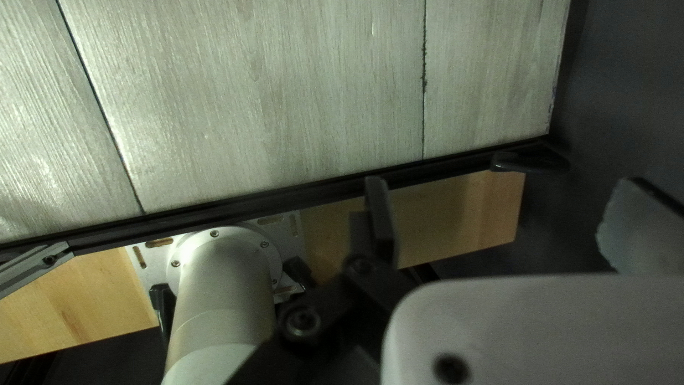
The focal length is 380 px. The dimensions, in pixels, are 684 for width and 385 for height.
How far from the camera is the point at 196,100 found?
34.7 cm

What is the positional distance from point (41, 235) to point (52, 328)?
0.126 meters

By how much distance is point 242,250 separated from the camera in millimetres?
393

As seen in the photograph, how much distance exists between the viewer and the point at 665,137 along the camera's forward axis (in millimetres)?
376

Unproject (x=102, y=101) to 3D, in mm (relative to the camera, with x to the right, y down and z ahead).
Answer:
(-203, -77, 331)

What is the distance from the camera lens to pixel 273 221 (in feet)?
1.404

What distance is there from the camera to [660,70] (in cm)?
36.8

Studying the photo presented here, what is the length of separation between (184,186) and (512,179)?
1.260 feet

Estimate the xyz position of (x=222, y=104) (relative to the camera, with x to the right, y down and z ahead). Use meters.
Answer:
(-0.107, -0.080, 0.354)

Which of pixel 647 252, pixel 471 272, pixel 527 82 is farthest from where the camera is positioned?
pixel 471 272

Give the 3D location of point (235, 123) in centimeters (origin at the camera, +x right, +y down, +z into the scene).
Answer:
(-9.8, -6.5, 36.6)

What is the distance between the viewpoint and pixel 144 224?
1.259 ft

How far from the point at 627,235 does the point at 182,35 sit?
33.1 cm

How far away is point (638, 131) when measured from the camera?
39.8 centimetres

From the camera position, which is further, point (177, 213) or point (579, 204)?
point (579, 204)

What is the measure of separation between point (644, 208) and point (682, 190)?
336 millimetres

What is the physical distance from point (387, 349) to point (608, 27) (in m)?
0.473

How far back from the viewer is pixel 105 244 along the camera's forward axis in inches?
14.77

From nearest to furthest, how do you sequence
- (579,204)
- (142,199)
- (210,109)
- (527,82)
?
(210,109)
(142,199)
(527,82)
(579,204)

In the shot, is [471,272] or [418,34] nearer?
[418,34]

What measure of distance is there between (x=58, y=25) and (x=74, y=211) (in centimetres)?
16.9

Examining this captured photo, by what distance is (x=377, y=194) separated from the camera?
0.133m
